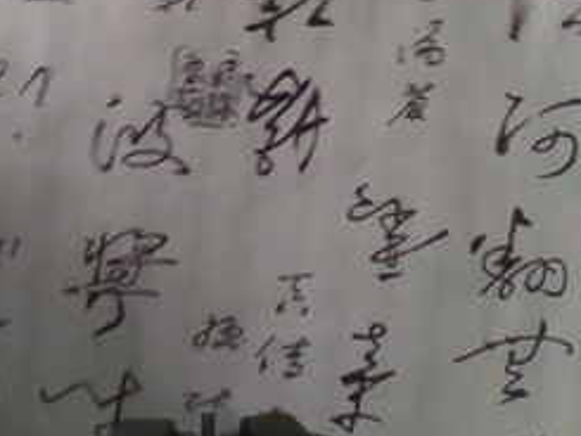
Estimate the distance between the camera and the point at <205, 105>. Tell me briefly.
Looks like 16.7 in.
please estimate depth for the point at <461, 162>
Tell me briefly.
It's about 17.1 in away.
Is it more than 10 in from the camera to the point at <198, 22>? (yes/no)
yes
